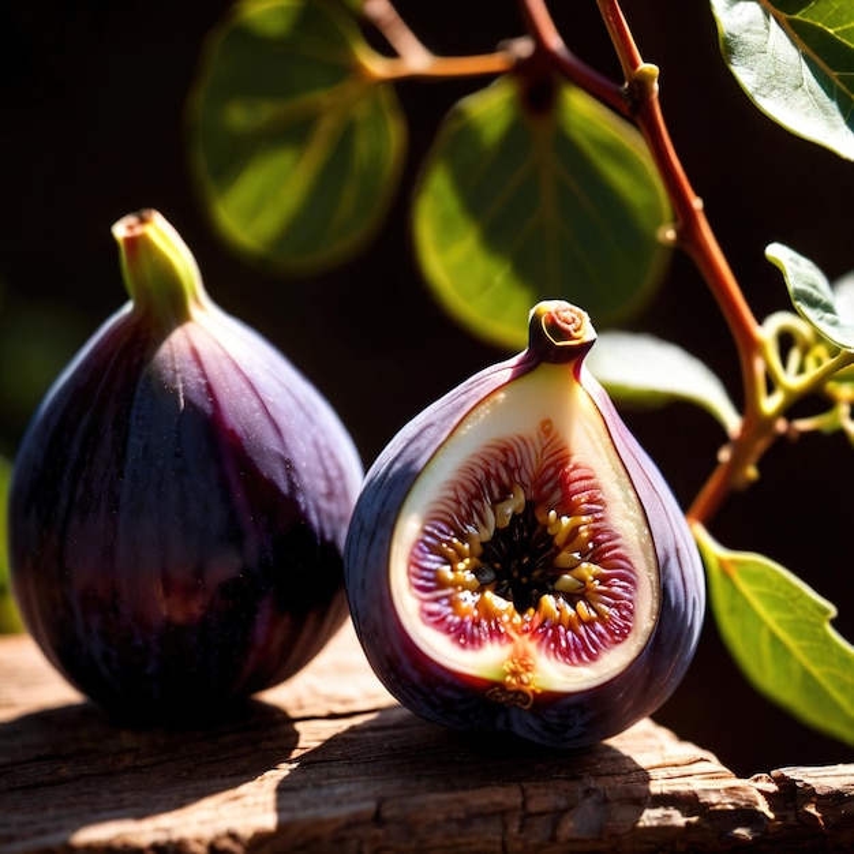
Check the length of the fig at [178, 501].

About 6.8 cm.

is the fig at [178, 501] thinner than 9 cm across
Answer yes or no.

Yes.

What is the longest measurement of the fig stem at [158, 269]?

About 1.6 cm.

